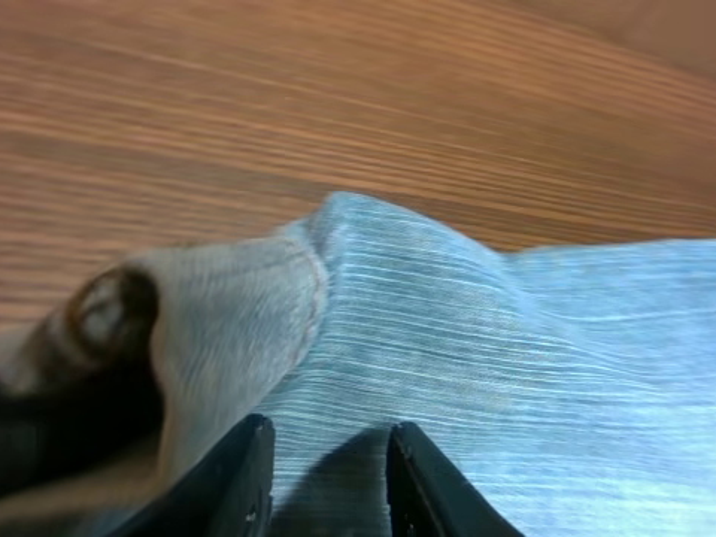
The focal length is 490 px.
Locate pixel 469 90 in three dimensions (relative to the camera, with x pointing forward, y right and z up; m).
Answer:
(0.259, 0.059, 0.094)

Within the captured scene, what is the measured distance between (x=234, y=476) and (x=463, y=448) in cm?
8.6

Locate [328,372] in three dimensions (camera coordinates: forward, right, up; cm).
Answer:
(13.5, -0.8, -2.9)

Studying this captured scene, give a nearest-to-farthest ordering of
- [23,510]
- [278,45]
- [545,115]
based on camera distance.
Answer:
[23,510], [278,45], [545,115]

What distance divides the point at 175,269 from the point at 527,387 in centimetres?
10.9

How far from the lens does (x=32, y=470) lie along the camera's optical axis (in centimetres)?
11.5

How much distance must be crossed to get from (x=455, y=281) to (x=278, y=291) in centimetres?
5.6

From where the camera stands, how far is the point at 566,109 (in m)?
0.293

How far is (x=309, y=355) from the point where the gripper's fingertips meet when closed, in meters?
0.042

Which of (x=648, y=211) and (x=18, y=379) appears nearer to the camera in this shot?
(x=18, y=379)

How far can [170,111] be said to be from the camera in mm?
176

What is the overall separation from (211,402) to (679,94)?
0.402 meters

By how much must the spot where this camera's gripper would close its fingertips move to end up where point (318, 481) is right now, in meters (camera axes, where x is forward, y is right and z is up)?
(0.029, -0.005, -0.021)

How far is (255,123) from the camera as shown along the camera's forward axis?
191 mm

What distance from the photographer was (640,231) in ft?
0.909

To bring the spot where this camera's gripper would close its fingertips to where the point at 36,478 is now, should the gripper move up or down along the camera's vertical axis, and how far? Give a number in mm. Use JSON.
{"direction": "down", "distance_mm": 18}

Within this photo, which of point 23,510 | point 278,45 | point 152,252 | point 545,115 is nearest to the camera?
point 23,510

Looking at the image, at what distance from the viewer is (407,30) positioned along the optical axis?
256mm

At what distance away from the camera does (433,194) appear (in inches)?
8.59

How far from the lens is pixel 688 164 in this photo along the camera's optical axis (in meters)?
0.331

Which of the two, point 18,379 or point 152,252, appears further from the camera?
point 152,252

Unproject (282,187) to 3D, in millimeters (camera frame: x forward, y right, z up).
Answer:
(185, -29, 31)

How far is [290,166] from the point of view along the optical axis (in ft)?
0.625

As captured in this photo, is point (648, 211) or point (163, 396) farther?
point (648, 211)

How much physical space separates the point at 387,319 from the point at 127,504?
0.082 meters

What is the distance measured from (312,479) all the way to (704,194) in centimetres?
32.8

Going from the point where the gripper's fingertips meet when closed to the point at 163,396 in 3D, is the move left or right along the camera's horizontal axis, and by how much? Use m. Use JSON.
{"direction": "left", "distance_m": 0.046}
